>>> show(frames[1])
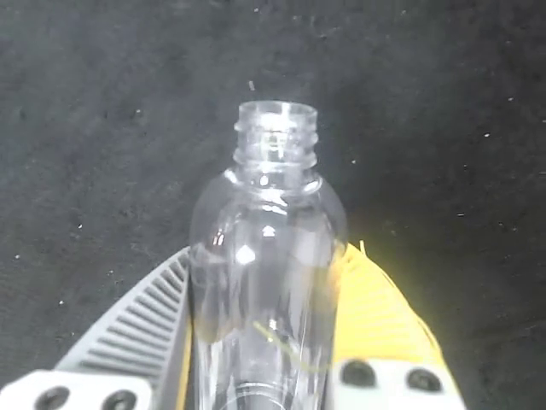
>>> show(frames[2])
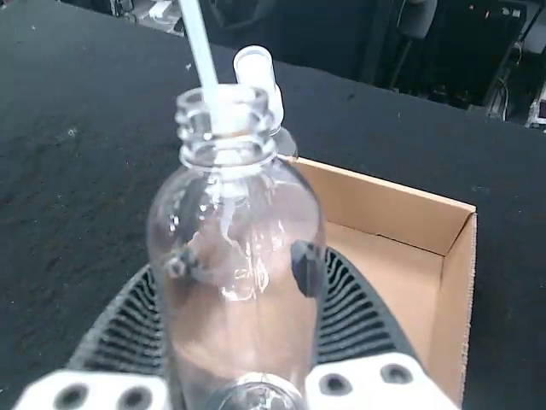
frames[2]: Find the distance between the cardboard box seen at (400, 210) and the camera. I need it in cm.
26.3 centimetres.
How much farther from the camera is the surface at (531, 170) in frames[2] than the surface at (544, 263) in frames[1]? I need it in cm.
18.9 centimetres.
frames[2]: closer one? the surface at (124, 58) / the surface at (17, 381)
The surface at (17, 381).
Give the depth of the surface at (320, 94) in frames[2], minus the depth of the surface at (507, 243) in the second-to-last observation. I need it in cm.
27.0 centimetres.
